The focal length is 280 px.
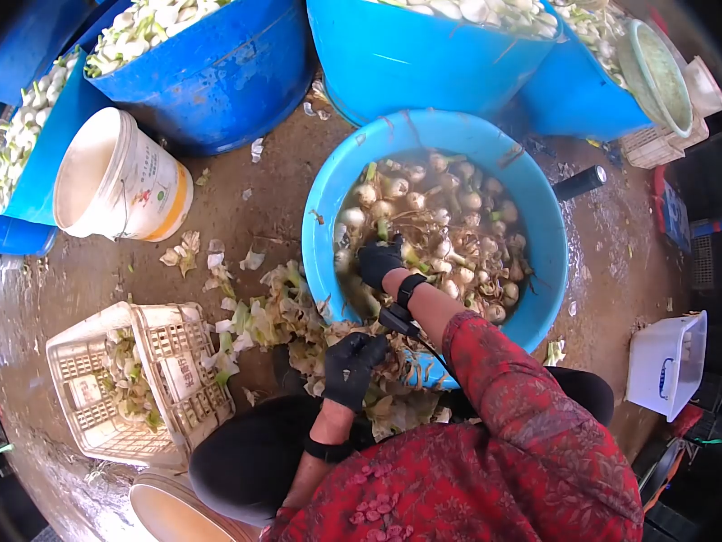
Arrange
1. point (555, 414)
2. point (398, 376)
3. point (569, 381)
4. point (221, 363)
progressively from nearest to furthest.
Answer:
point (555, 414) < point (569, 381) < point (398, 376) < point (221, 363)

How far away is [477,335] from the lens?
1.008 feet

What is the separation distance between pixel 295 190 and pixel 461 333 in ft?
1.767

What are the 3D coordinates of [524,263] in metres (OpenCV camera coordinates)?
(0.378, -0.020, 0.565)

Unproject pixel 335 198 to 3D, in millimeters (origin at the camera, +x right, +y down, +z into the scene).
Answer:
(-51, -146, 548)

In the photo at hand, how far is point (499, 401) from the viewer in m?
0.226

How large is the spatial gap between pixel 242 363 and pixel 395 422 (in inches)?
16.50

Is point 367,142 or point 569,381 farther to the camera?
point 367,142

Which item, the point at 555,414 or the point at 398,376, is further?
the point at 398,376

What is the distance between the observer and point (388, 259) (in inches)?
20.31

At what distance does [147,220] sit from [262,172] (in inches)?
13.09

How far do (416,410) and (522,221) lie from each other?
0.511 m

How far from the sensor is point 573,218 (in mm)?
668

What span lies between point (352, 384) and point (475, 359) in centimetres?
14.7

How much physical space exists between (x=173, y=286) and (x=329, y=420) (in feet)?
2.082

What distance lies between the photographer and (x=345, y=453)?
0.941ft

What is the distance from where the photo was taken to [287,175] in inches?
26.96

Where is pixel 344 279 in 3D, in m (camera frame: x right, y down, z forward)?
(-0.033, 0.018, 0.565)

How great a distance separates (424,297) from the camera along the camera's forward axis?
0.405 m

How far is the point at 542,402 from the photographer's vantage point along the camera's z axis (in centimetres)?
19.0

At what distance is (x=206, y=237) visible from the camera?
0.669 metres

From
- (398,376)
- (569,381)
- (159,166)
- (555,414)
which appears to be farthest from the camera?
(159,166)

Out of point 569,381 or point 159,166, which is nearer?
point 569,381
